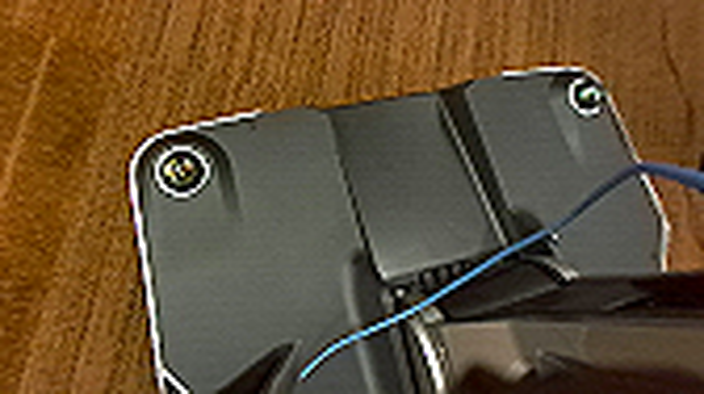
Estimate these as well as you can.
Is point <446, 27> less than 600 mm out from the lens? no
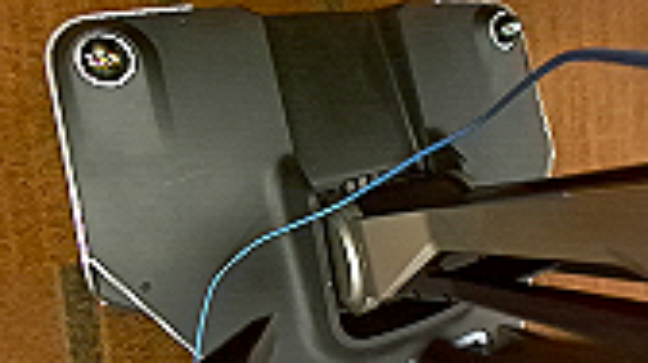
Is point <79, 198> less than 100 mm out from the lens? no
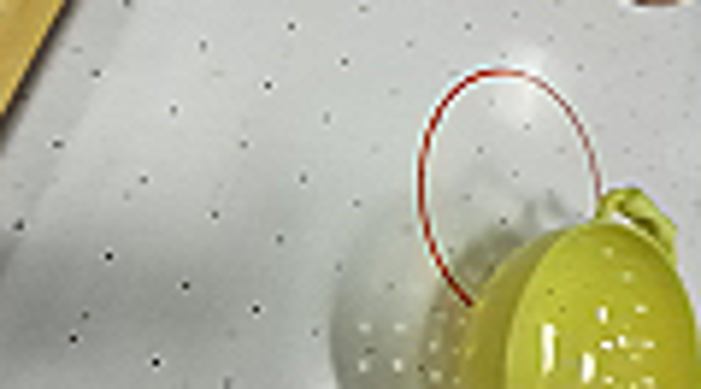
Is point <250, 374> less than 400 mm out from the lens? yes
